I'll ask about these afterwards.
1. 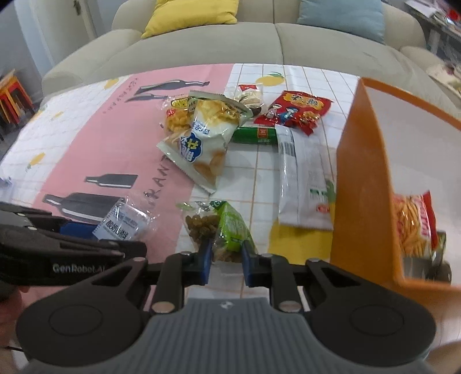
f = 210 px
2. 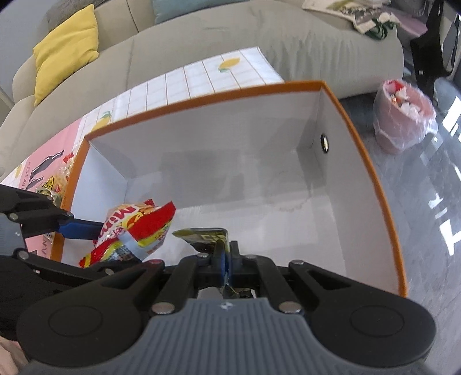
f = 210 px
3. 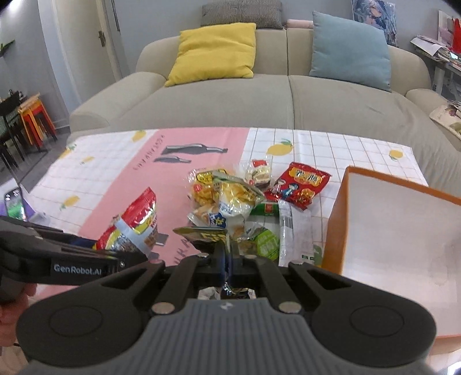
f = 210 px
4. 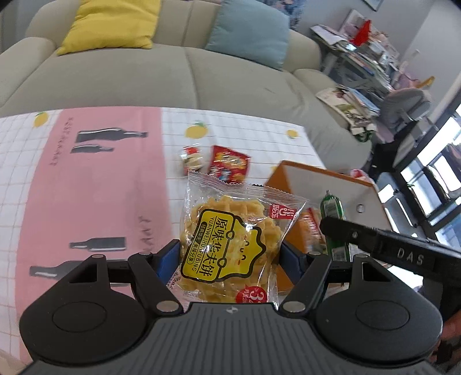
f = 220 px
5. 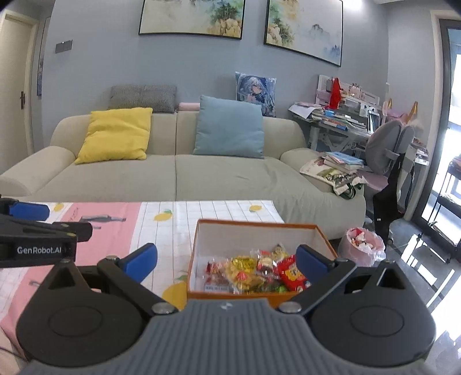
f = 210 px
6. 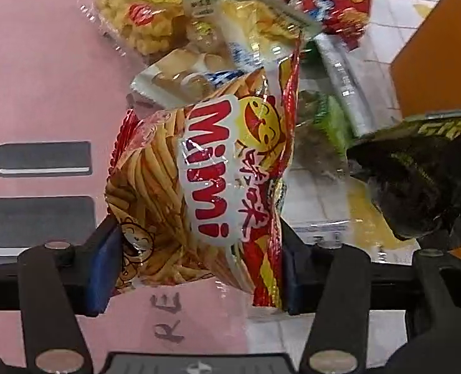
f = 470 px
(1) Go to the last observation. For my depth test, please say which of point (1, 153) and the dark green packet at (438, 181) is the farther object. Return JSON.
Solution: {"estimate": "point (1, 153)"}
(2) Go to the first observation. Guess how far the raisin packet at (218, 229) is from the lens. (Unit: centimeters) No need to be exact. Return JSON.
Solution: {"estimate_cm": 14}
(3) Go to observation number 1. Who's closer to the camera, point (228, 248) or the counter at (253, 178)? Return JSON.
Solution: {"estimate": "point (228, 248)"}
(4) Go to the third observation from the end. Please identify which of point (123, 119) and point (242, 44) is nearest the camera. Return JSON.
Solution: {"estimate": "point (123, 119)"}
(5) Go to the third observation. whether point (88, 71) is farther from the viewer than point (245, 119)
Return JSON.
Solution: {"estimate": true}
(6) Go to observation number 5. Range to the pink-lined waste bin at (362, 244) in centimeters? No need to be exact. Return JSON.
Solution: {"estimate_cm": 91}
